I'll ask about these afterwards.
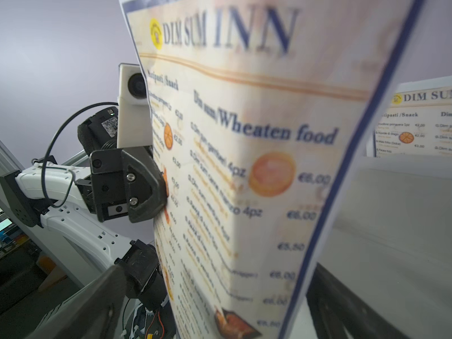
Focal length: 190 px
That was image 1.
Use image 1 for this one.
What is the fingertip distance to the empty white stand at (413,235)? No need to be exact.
163 mm
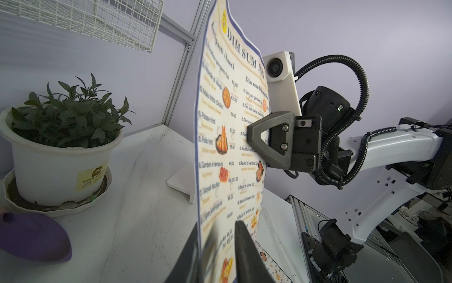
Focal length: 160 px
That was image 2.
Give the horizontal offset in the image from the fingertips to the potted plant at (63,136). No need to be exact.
left 262 mm
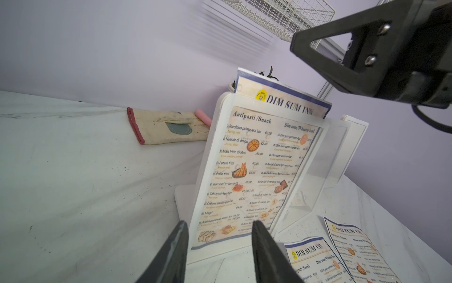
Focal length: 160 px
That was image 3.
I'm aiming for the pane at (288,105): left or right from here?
right
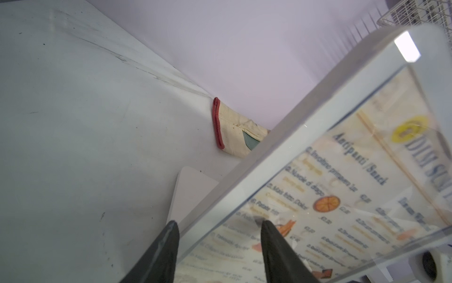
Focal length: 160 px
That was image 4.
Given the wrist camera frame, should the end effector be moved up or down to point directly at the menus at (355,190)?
up
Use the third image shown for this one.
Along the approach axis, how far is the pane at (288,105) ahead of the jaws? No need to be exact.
103 mm
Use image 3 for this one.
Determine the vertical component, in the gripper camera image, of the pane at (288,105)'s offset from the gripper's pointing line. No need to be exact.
up 42 mm
